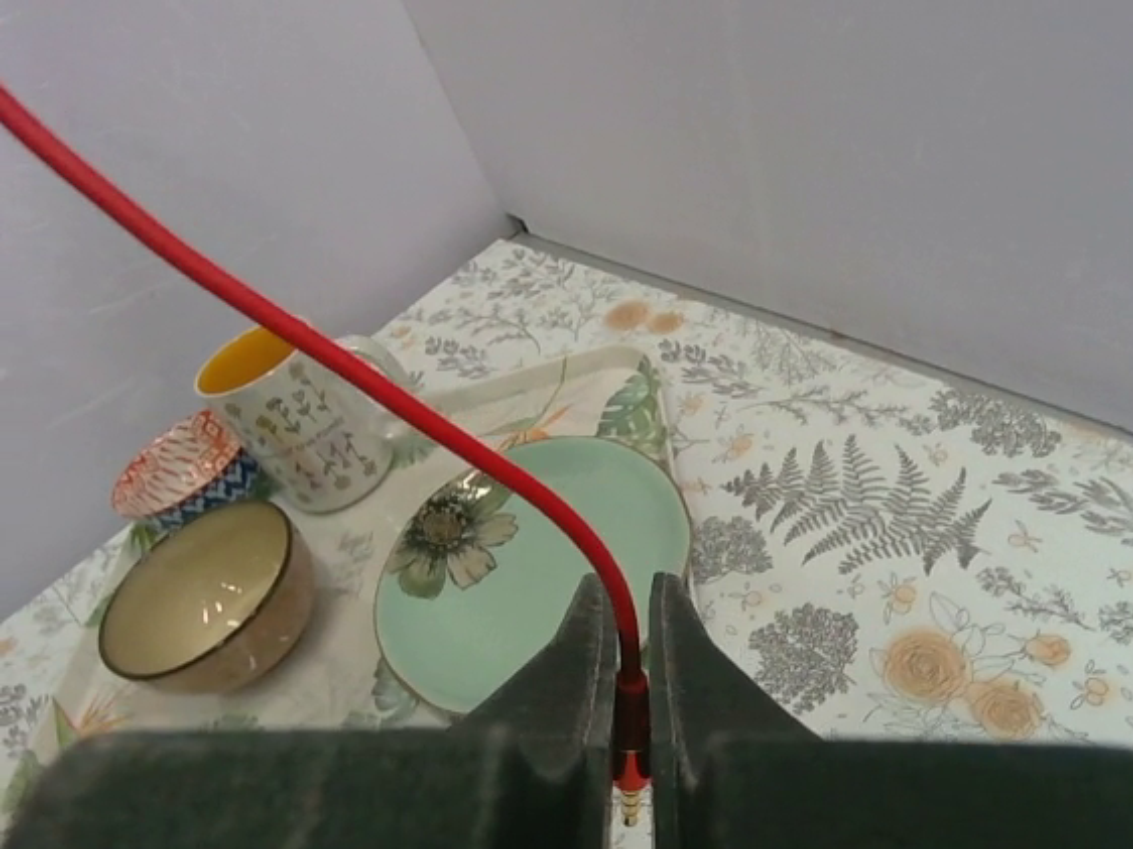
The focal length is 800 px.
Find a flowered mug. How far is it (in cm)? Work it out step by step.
Pixel: (319, 438)
Edge pixels: (206, 364), (378, 484)
Size in pixels = √((378 − 206)² + (484 − 364)²) = 210 px
Physical size ≈ 14.2 cm
Distance = focal length × physical size ÷ size in pixels = 800 × 14.2 ÷ 210 = 54.1 cm
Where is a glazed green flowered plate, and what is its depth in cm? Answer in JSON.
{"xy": [480, 575], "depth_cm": 49.3}
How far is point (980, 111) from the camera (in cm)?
40.7
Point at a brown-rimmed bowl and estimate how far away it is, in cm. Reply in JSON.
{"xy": [208, 614], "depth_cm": 51.5}
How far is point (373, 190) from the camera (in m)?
0.751
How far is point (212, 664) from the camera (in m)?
0.440
